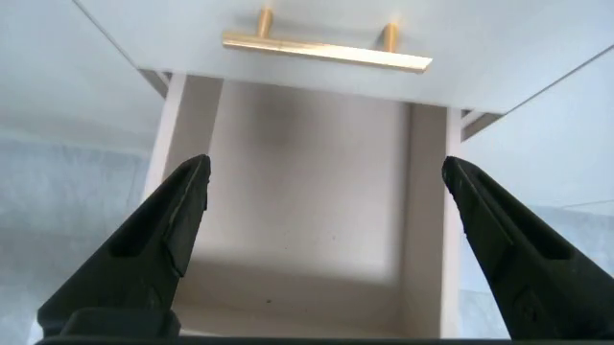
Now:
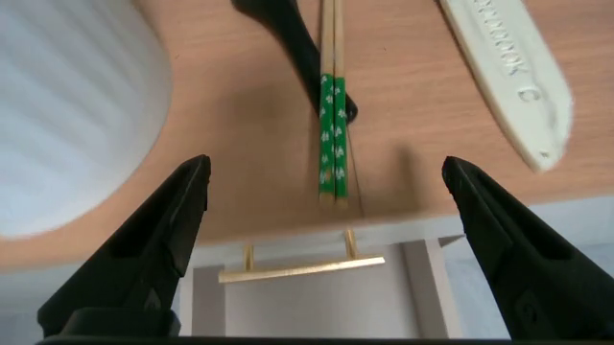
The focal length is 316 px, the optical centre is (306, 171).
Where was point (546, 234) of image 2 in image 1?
on the gripper
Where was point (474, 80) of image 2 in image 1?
out of view
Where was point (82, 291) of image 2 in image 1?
on the gripper
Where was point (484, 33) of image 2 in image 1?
out of view
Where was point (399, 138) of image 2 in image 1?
out of view
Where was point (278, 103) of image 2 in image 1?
out of view
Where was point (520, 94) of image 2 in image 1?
out of view
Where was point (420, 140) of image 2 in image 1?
out of view
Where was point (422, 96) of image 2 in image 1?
out of view
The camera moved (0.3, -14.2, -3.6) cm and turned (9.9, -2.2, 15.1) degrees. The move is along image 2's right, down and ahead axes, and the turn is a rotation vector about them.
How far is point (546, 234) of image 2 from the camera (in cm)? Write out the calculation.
Match in image 1: it moves with the camera, so can't triangulate
Estimated depth ~ 8.2 cm
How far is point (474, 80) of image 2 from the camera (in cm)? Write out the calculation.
Match in image 1: out of view, so can't triangulate
Estimated depth ~ 20.6 cm
